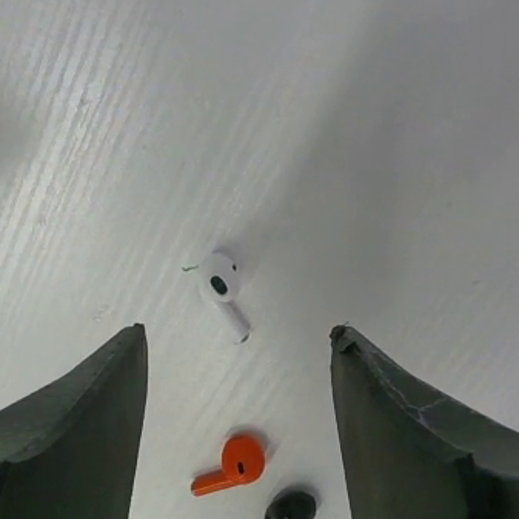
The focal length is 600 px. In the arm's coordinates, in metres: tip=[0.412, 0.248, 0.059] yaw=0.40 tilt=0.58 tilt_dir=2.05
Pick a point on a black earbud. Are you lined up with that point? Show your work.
Black earbud: pixel (288, 515)
Where the gripper would land: (247, 276)
Gap right in the picture ≈ 0.015 m
Gap up in the picture ≈ -0.088 m
Picture right, in the arm's axes = (cos(yaw), sin(yaw)) = (cos(0.40), sin(0.40)) = (0.921, 0.389)
Picture up, in the arm's axes = (-sin(yaw), cos(yaw)) = (-0.389, 0.921)
Move = gap right × picture right + gap up × picture up = 0.015 × (0.921, 0.389) + (-0.088) × (-0.389, 0.921) = (0.048, -0.075) m
Goal = tip + move = (0.412, 0.248) + (0.048, -0.075) = (0.460, 0.173) m
Distance to move = √(0.048² + (-0.075)²) = 0.089 m
Lined up (within 0.02 m)? 0.089 ≥ 0.02, so no
